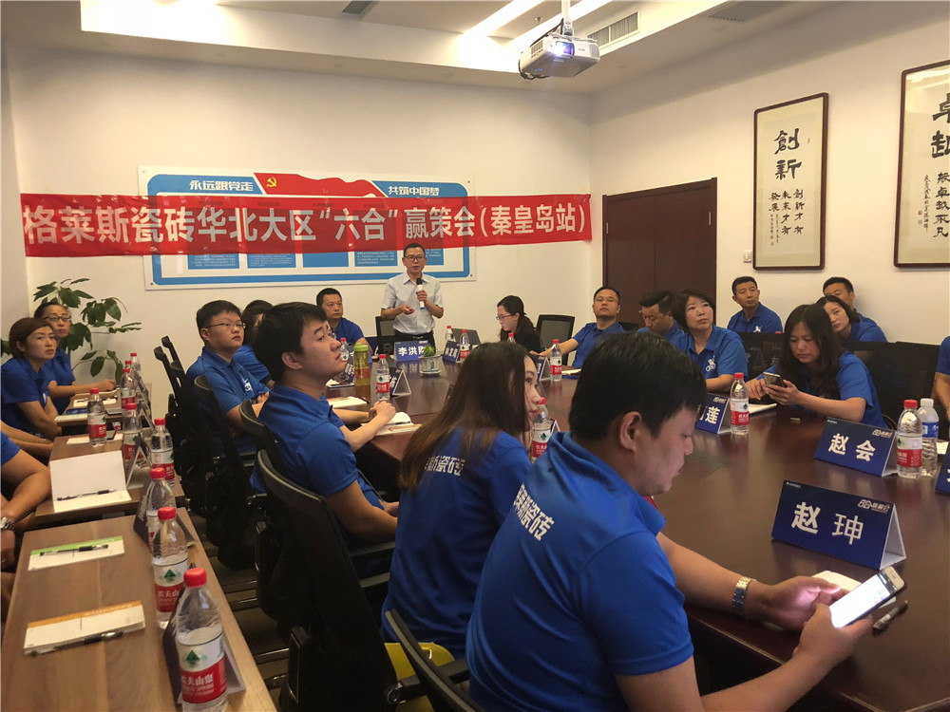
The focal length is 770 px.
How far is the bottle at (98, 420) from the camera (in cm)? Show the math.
Endpoints: (95, 388), (96, 445)
True size ≈ 22.3 cm
Size in the image = √((96 - 95)² + (445 - 388)²) = 57 px
Distance from the camera = focal length · true size / size in the image = 770 · 22.3 / 57 = 301.2 cm
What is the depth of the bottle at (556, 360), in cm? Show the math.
Endpoints: (555, 339), (555, 381)
True size ≈ 24.1 cm
Size in the image = 381 - 339 = 42 px
Distance from the camera = focal length · true size / size in the image = 770 · 24.1 / 42 = 441.8 cm
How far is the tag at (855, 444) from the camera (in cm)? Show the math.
Endpoints: (817, 445), (894, 460)
True size ≈ 24.7 cm
Size in the image = √((894 - 817)² + (460 - 445)²) = 78 px
Distance from the camera = focal length · true size / size in the image = 770 · 24.7 / 78 = 243.8 cm
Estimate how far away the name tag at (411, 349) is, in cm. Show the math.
Endpoints: (394, 345), (428, 343)
True size ≈ 24.7 cm
Size in the image = √((428 - 394)² + (345 - 343)²) = 34 px
Distance from the camera = focal length · true size / size in the image = 770 · 24.7 / 34 = 559.4 cm
